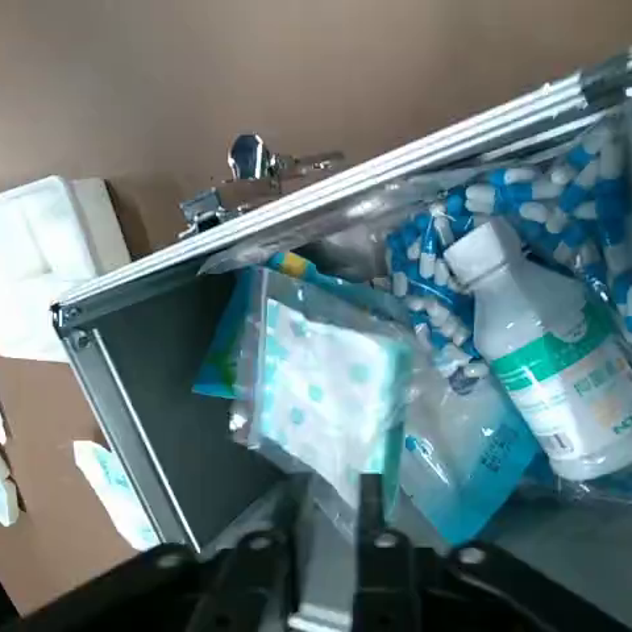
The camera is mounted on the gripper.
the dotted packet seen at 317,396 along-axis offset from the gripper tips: 4.3 centimeters
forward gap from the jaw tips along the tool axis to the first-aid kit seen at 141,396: 9.1 centimeters
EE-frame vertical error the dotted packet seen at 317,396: up by 1.9 centimeters
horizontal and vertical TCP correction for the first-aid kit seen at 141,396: left by 10.0 centimeters and up by 0.6 centimeters
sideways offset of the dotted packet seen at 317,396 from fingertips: left by 1.0 centimeters
